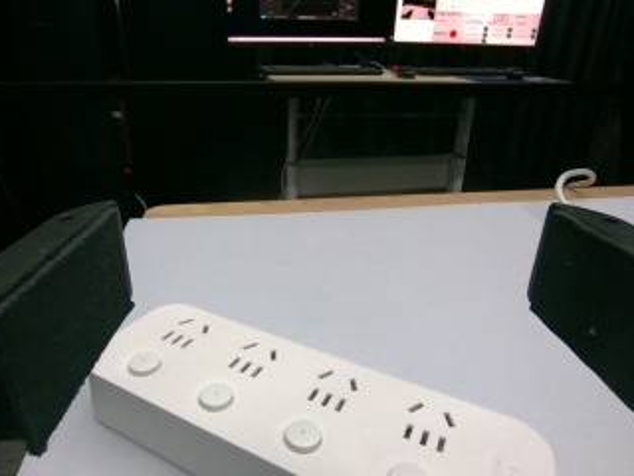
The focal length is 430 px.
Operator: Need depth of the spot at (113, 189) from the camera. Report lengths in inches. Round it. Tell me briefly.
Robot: Somewhere near 55 inches.
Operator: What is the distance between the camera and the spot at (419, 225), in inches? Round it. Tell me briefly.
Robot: I'd say 18 inches.
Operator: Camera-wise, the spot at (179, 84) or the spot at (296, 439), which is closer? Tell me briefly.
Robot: The spot at (296, 439) is nearer the lens.
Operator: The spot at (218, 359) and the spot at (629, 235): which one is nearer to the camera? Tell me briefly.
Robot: The spot at (629, 235) is in front.
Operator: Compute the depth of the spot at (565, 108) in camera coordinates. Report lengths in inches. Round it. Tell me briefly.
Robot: It's 95 inches away.
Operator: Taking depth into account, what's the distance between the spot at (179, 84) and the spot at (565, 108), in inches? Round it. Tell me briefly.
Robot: Looks like 86 inches.
